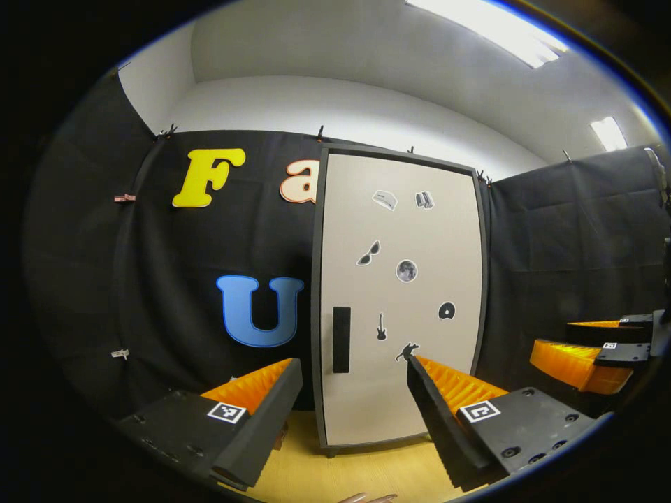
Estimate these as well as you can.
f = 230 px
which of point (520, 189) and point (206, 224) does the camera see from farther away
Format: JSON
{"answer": "point (520, 189)"}
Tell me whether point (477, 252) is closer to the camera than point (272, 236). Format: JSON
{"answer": true}
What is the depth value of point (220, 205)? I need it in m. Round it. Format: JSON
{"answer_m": 0.80}
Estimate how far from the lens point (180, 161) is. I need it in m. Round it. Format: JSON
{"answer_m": 0.77}
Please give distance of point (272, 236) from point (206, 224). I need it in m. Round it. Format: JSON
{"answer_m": 0.28}
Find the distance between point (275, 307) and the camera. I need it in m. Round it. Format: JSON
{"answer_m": 0.80}
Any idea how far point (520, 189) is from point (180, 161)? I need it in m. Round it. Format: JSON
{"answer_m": 1.84}
